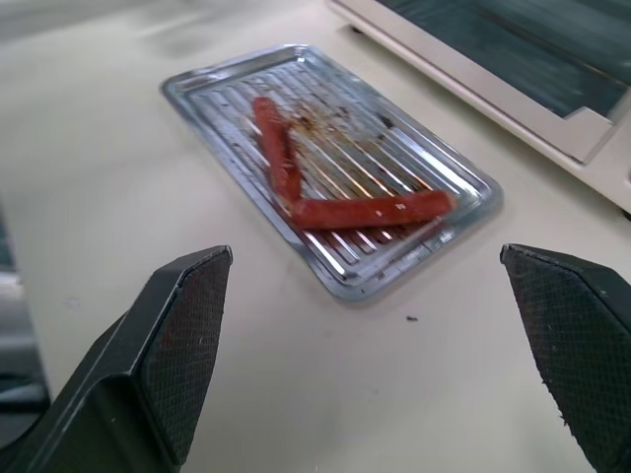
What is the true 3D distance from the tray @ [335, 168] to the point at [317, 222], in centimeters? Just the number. 6.2
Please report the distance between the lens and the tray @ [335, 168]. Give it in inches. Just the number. 10.8
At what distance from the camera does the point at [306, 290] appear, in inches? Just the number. 8.3
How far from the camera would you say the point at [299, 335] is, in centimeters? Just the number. 19.5
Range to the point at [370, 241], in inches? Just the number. 9.2
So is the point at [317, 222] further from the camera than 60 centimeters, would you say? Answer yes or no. No
